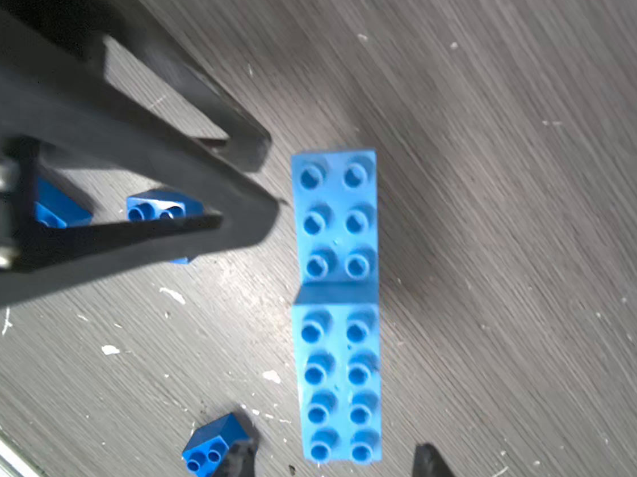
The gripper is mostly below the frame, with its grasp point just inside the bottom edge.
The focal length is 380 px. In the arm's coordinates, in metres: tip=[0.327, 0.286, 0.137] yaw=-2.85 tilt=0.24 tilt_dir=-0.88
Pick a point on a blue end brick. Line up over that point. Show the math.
Blue end brick: pixel (336, 306)
Spot straight below the gripper: (364, 368)
Offset right in the image ≈ -0.010 m
Offset up in the image ≈ 0.021 m
Image right, in the arm's axes = (cos(yaw), sin(yaw)) = (cos(-2.85), sin(-2.85)) = (-0.958, -0.287)
Image up, in the arm's axes = (-sin(yaw), cos(yaw)) = (0.287, -0.958)
Move = offset right · image right + offset up · image up = -0.010 · (-0.958, -0.287) + 0.021 · (0.287, -0.958) = (0.016, -0.017) m
Target = tip + move = (0.327, 0.286) + (0.016, -0.017) = (0.343, 0.269) m
Length of the move = √(0.016² + (-0.017)²) = 0.023 m
Lined up already (within 0.02 m)? 0.023 ≥ 0.02, so no
